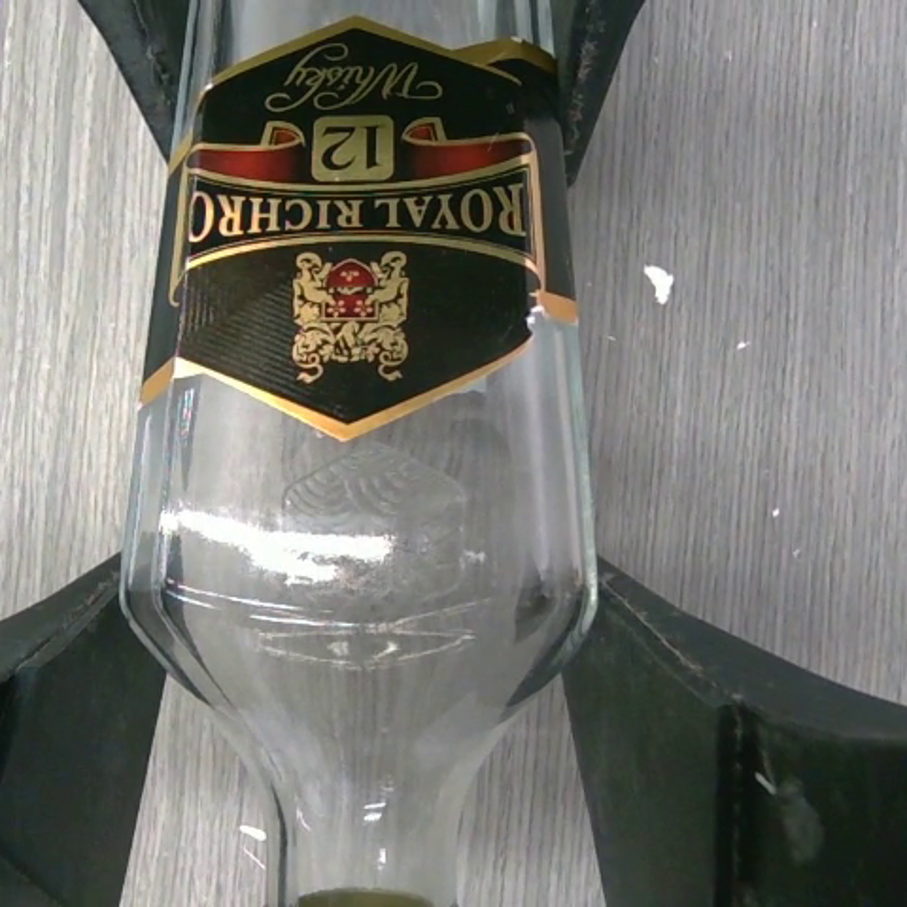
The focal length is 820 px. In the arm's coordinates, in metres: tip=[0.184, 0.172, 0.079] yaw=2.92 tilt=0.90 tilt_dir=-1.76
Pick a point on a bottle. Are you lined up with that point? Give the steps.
Bottle: pixel (361, 520)
Spot straight below the gripper: (361, 562)
Gap right in the image ≈ 0.002 m
Gap up in the image ≈ 0.010 m
Image right, in the arm's axes = (cos(yaw), sin(yaw)) = (cos(2.92), sin(2.92)) = (-0.976, 0.220)
Image up, in the arm's axes = (-sin(yaw), cos(yaw)) = (-0.220, -0.976)
Move = gap right · image right + gap up · image up = 0.002 · (-0.976, 0.220) + 0.010 · (-0.220, -0.976) = (-0.004, -0.009) m
Target = tip + move = (0.184, 0.172) + (-0.004, -0.009) = (0.180, 0.163) m
Length of the move = √((-0.004)² + (-0.009)²) = 0.010 m
Lined up (within 0.02 m)? 0.010 < 0.02, so yes
